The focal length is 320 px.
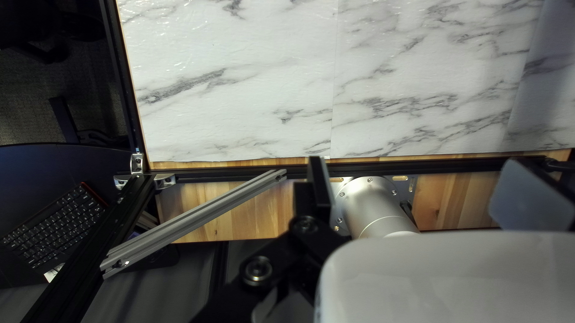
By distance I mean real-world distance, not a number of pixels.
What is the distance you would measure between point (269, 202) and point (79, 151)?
458mm

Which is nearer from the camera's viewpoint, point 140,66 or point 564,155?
point 140,66

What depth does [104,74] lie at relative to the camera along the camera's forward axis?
1292mm

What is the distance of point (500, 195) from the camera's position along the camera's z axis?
14.4 centimetres

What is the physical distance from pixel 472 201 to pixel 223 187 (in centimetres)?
47.3

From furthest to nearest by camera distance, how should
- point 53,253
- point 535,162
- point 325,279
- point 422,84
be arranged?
point 53,253, point 535,162, point 422,84, point 325,279

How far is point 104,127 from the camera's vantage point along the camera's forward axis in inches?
54.59

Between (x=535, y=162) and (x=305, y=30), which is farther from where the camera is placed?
(x=535, y=162)

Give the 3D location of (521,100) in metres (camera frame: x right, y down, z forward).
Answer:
(0.407, -0.105, 0.533)

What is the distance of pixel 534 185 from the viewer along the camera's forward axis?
12.3 centimetres

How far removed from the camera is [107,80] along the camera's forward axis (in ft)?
4.275

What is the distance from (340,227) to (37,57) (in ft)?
4.210

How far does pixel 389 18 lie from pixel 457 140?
248 mm

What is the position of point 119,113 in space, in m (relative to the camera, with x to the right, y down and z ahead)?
(-0.696, -0.211, 1.366)

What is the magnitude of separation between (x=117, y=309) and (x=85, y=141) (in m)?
0.813

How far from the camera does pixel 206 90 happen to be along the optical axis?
48.6cm

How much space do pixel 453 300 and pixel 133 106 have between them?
51.5 cm

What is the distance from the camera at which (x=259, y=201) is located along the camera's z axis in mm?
582

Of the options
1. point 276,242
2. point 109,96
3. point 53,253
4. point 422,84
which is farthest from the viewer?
point 109,96

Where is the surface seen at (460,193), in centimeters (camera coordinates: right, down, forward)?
(34.0, 5.8, 59.7)

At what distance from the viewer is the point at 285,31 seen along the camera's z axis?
1.506 feet

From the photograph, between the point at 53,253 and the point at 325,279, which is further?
the point at 53,253

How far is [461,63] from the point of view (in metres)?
0.499
